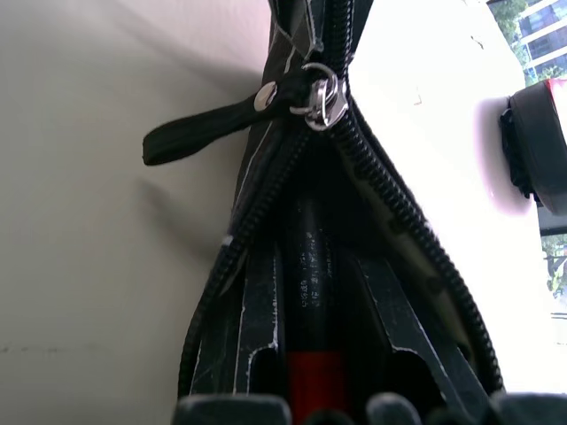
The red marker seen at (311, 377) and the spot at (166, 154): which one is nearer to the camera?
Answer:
The red marker seen at (311, 377), I think.
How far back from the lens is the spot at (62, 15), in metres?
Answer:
Approximately 0.131 m.
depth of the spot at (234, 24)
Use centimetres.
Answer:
Its depth is about 18.9 cm.
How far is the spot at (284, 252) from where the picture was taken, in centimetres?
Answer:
It's 8.0 cm away.
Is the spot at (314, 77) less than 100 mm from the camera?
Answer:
yes
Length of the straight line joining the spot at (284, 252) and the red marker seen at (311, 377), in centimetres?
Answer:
About 2.7 cm apart.
